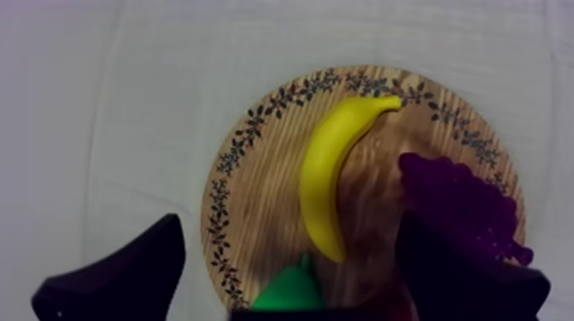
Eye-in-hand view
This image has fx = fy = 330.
In terms of distance to the camera, which is greater: the cloth seen at 102,128 or point 316,273?
cloth seen at 102,128
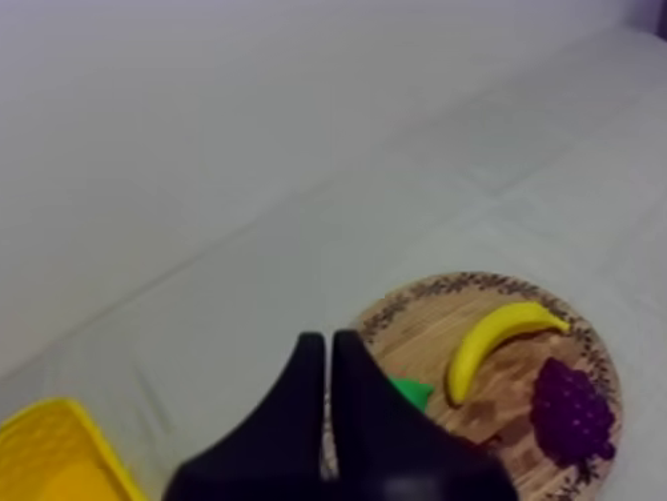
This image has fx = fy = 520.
In terms of distance to the camera, which is greater: point 430,44 or the board seen at 440,293?
point 430,44
